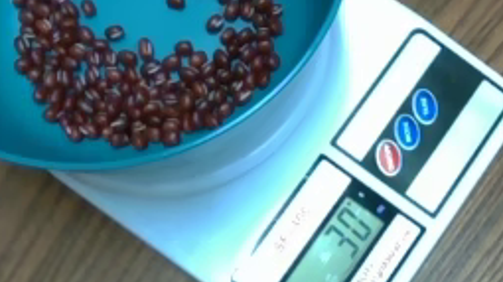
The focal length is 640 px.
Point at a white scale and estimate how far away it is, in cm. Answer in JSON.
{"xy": [300, 210], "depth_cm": 27.1}
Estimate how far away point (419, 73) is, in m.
0.284
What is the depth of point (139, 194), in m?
0.267
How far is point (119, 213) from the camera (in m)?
0.268
